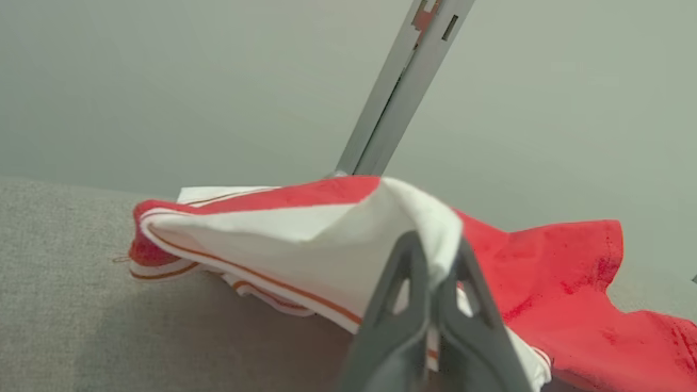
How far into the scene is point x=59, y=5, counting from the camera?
552 mm
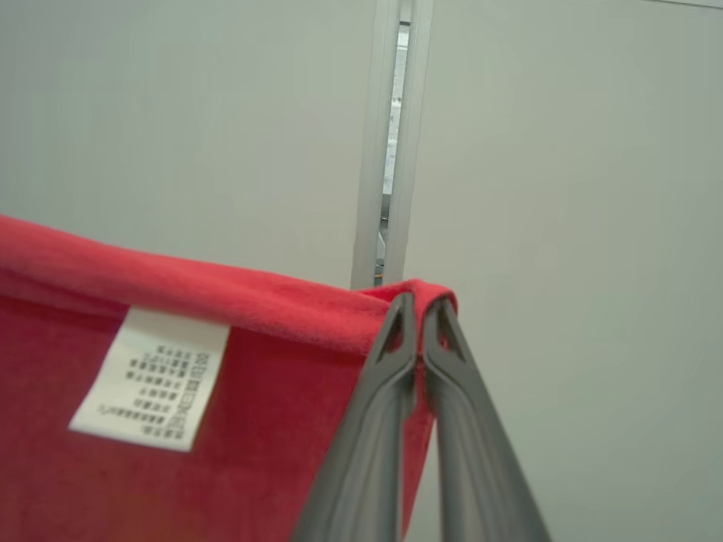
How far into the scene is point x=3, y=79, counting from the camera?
689 mm
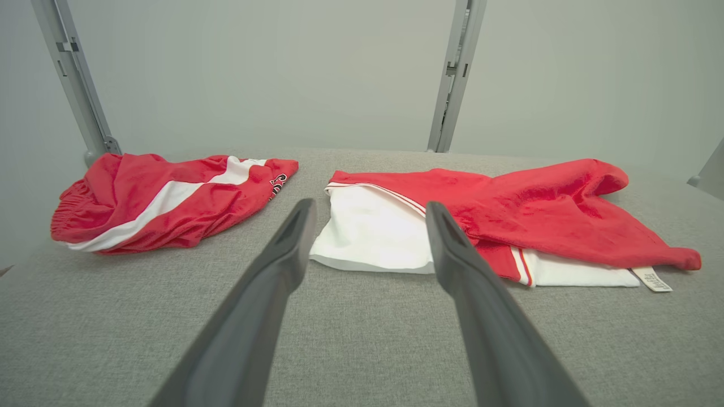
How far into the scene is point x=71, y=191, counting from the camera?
260 mm
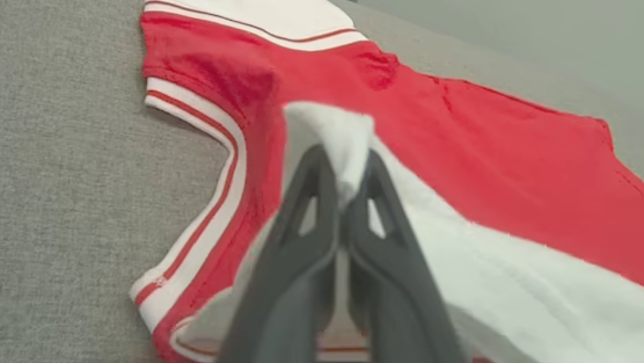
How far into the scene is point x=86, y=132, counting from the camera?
258 mm
